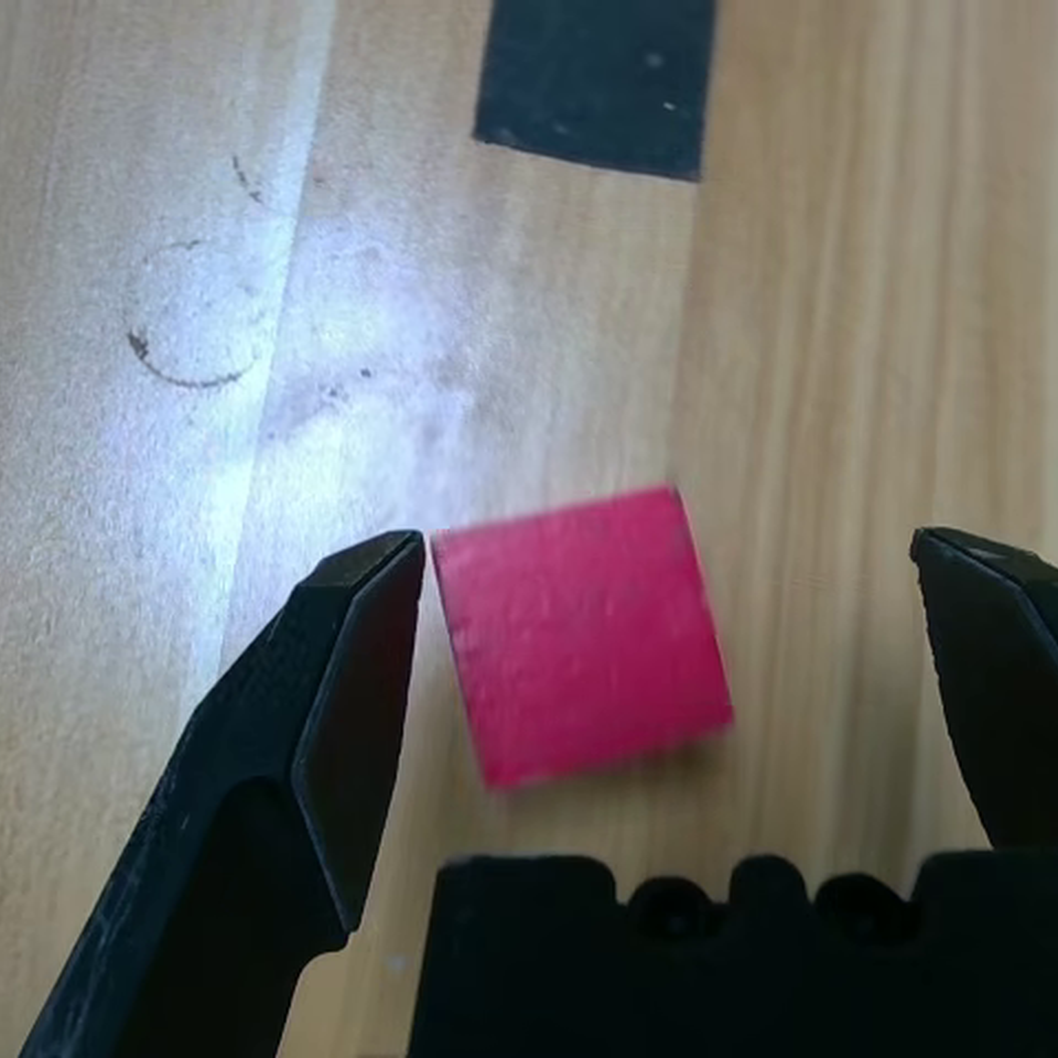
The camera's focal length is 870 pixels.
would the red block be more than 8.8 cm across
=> Nope
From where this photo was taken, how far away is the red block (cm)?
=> Looks like 12.3 cm.
